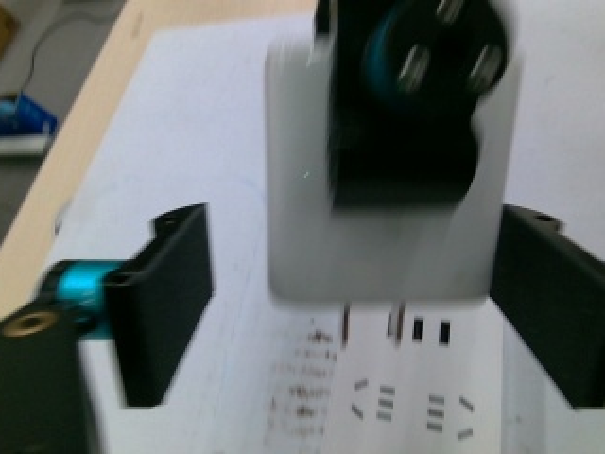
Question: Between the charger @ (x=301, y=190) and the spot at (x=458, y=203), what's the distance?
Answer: 44 mm

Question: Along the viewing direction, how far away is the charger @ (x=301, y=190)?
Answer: 119 mm

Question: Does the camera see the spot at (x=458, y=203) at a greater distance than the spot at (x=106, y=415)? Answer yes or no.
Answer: no

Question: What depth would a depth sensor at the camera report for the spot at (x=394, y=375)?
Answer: 219 mm

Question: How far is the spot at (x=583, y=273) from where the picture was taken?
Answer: 73 mm

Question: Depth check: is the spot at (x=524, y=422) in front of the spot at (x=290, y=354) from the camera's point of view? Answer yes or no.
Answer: yes

